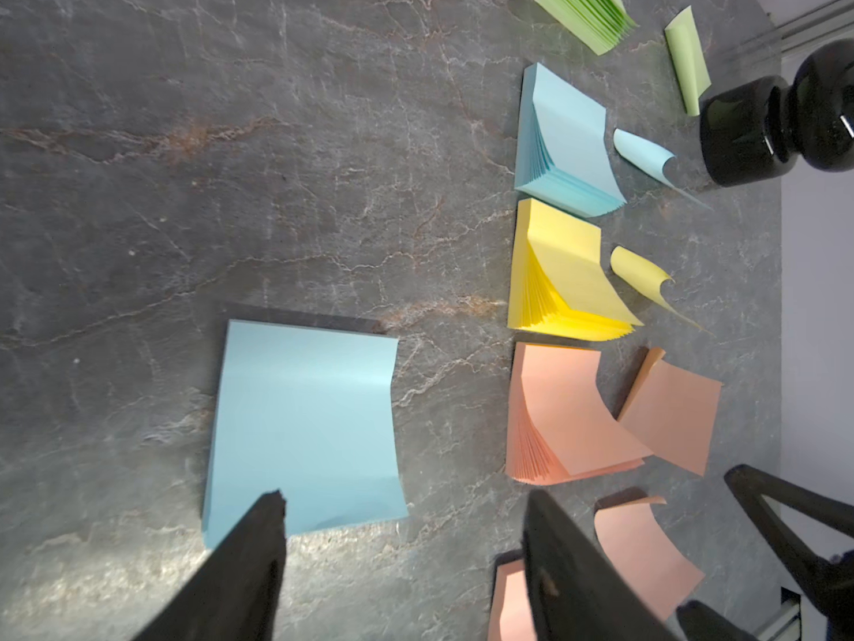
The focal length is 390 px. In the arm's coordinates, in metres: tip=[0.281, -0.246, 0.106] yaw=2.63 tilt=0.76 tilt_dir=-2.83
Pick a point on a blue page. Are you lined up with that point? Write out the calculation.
Blue page: pixel (304, 436)
Where the gripper would land if lowered straight down: (291, 432)
Error right in the image ≈ 0.006 m
Error up in the image ≈ -0.002 m
Image right, in the arm's axes = (cos(yaw), sin(yaw)) = (cos(2.63), sin(2.63)) = (-0.872, 0.490)
Image up, in the arm's axes = (-sin(yaw), cos(yaw)) = (-0.490, -0.872)
Move = error right × image right + error up × image up = 0.006 × (-0.872, 0.490) + (-0.002) × (-0.490, -0.872) = (-0.004, 0.005) m
Goal = tip + move = (0.281, -0.246) + (-0.004, 0.005) = (0.277, -0.241) m
Length of the move = √((-0.004)² + 0.005²) = 0.006 m
Lined up (within 0.02 m)? 0.006 < 0.02, so yes
